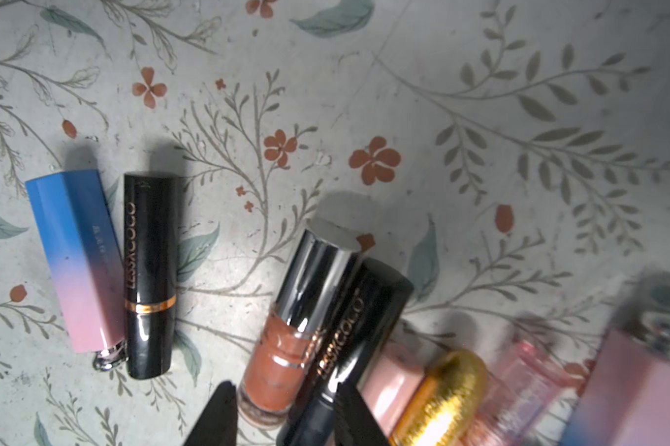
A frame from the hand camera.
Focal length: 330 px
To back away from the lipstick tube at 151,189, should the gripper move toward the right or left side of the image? right
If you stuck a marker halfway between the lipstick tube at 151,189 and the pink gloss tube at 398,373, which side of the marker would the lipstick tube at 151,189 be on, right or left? left
